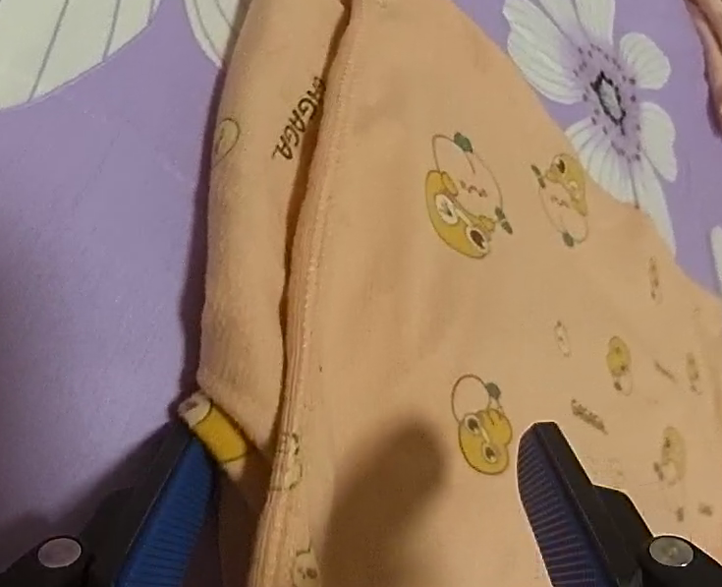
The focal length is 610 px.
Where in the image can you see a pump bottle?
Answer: I can't spot any pump bottle.
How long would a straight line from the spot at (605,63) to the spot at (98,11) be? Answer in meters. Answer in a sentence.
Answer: I'd say 0.373 m.
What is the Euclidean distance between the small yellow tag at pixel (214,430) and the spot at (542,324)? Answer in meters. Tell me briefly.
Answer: ~0.129 m
